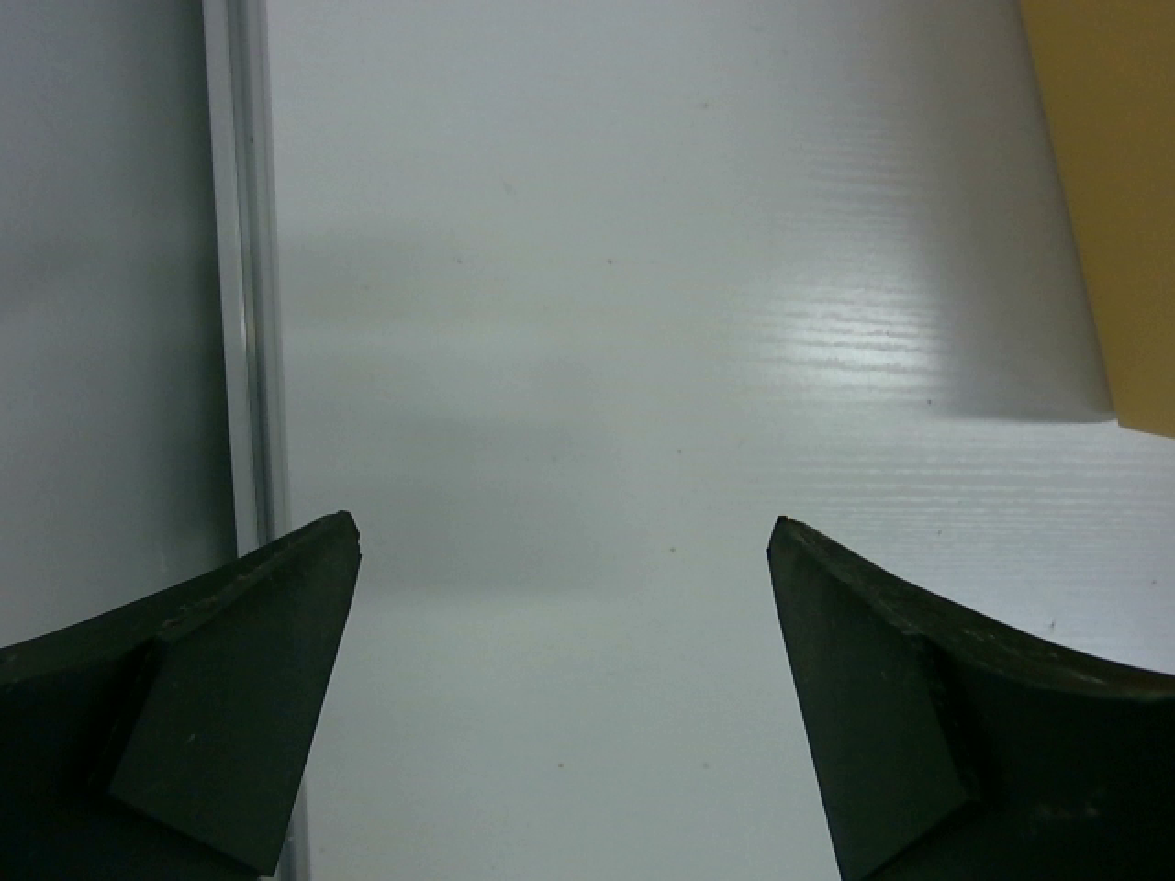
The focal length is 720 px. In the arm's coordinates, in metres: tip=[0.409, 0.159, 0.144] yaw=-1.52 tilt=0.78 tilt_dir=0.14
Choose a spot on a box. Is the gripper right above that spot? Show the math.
Box: at (1124, 184)
Spot straight below the gripper: (604, 459)
Gap right in the image ≈ 0.168 m
Gap up in the image ≈ 0.092 m
Image right, in the arm's axes = (cos(yaw), sin(yaw)) = (cos(-1.52), sin(-1.52)) = (0.051, -0.999)
Image up, in the arm's axes = (-sin(yaw), cos(yaw)) = (0.999, 0.051)
Move = gap right × image right + gap up × image up = 0.168 × (0.051, -0.999) + 0.092 × (0.999, 0.051) = (0.100, -0.163) m
New position = tip + move = (0.409, 0.159) + (0.100, -0.163) = (0.509, -0.004) m
Length of the move = √(0.100² + (-0.163)²) = 0.191 m
Lined up (within 0.02 m)? 0.191 ≥ 0.02, so no
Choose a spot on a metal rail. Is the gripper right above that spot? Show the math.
Metal rail: at (248, 276)
Spot straight below the gripper: (604, 459)
Gap right in the image ≈ -0.137 m
Gap up in the image ≈ 0.071 m
Image right, in the arm's axes = (cos(yaw), sin(yaw)) = (cos(-1.52), sin(-1.52)) = (0.051, -0.999)
Image up, in the arm's axes = (-sin(yaw), cos(yaw)) = (0.999, 0.051)
Move = gap right × image right + gap up × image up = -0.137 × (0.051, -0.999) + 0.071 × (0.999, 0.051) = (0.064, 0.140) m
New position = tip + move = (0.409, 0.159) + (0.064, 0.140) = (0.473, 0.299) m
Length of the move = √(0.064² + 0.140²) = 0.154 m
Lined up (within 0.02 m)? 0.154 ≥ 0.02, so no
